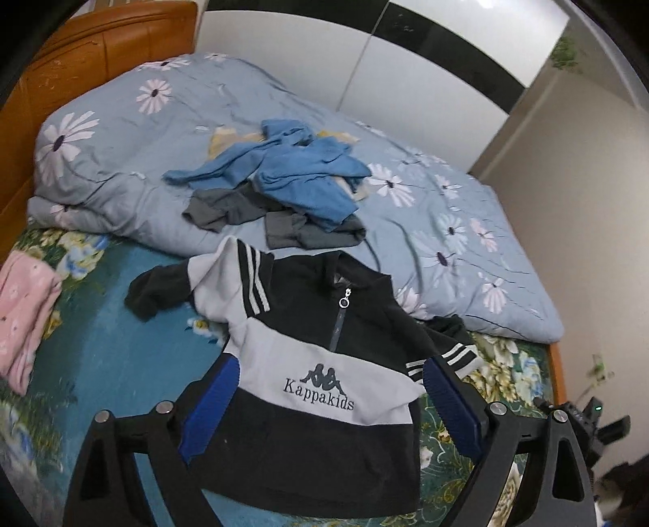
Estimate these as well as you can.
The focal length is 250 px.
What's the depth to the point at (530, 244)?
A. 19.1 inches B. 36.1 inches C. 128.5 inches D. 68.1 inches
D.

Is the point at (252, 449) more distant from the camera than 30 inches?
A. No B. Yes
A.

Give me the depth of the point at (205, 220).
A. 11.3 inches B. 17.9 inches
B.

